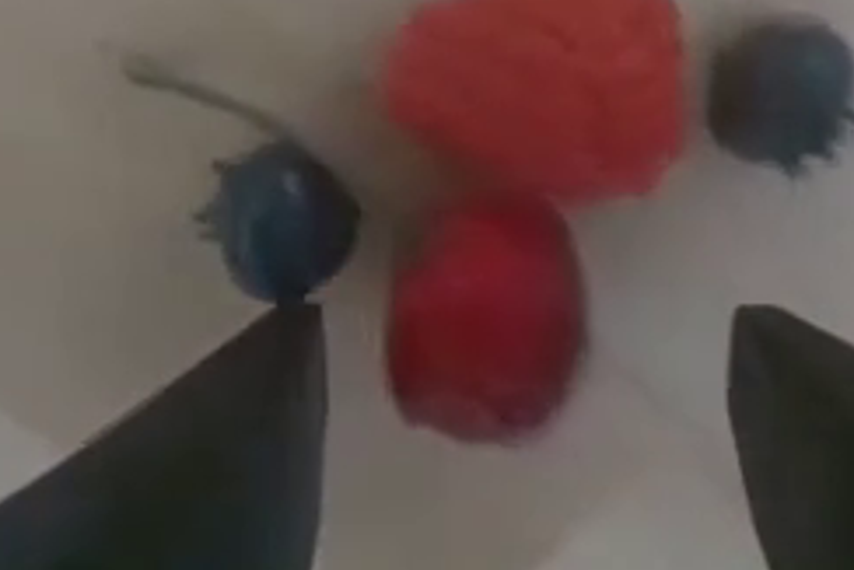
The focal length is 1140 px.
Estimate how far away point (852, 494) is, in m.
0.080
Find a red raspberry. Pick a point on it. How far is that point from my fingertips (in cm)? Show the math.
Where the fingertips would meet: at (556, 374), depth ≈ 10.9 cm
Red raspberry: at (540, 71), depth ≈ 9.8 cm
Forward = object depth − fingertip depth = 9.8 − 10.9 = -1.1 cm
Right of the fingertips ≈ -0.2 cm
Down from the fingertips ≈ -2.8 cm
Distance = √(forward² + right² + down²) = √((-1.1)² + (-0.2)² + (-2.8)²) = 3.0 cm
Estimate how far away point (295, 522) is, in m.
0.086
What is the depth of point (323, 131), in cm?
11.3
